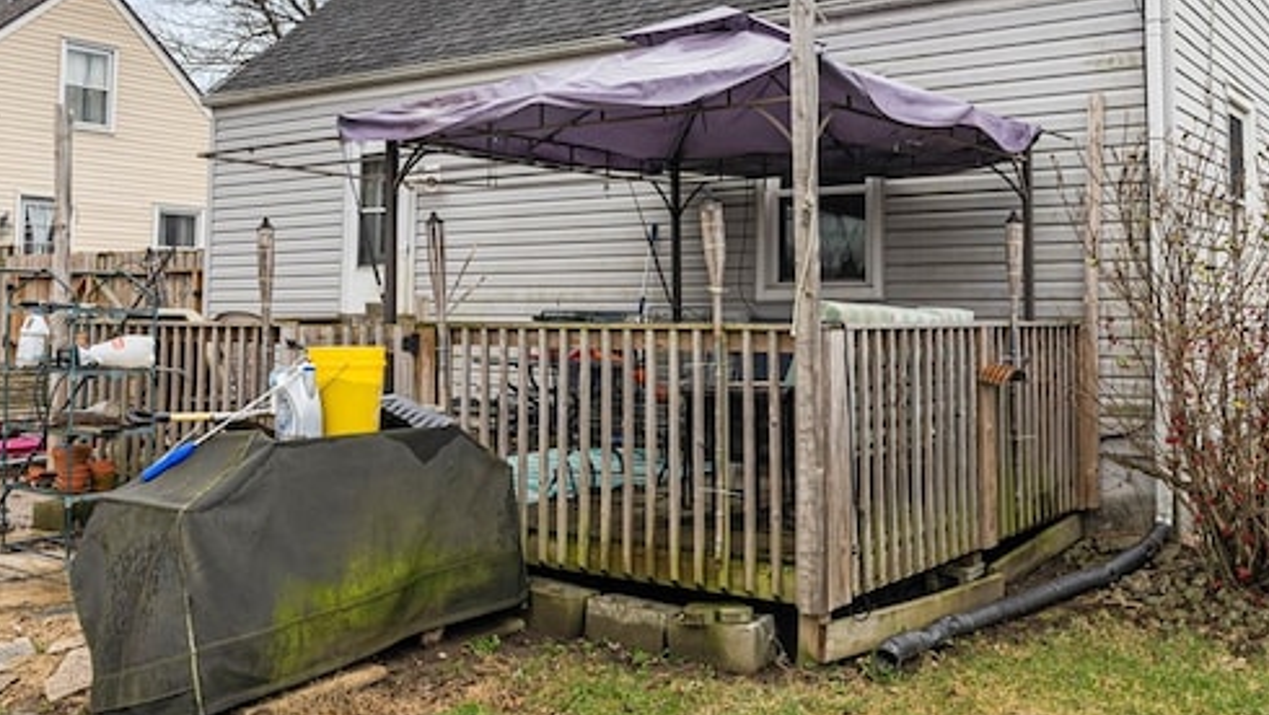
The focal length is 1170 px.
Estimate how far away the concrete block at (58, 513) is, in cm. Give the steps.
Opposite edges: (31, 512), (92, 511)
Physical span ~ 37.0 cm
Apparent span = sqrt((92 - 31)**2 + (512 - 511)**2) = 61 px
Distance = focal length * physical span / apparent span = 1170 * 37.0 / 61 = 709.7 cm
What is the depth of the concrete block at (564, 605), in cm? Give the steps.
Opposite edges: (528, 604), (587, 615)
Physical span ~ 26.1 cm
Apparent span = sqrt((587 - 528)**2 + (615 - 604)**2) = 60 px
Distance = focal length * physical span / apparent span = 1170 * 26.1 / 60 = 508.9 cm
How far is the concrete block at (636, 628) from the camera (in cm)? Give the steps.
Opposite edges: (585, 613), (668, 630)
Physical span ~ 35.4 cm
Apparent span = sqrt((668 - 585)**2 + (630 - 613)**2) = 85 px
Distance = focal length * physical span / apparent span = 1170 * 35.4 / 85 = 487.3 cm
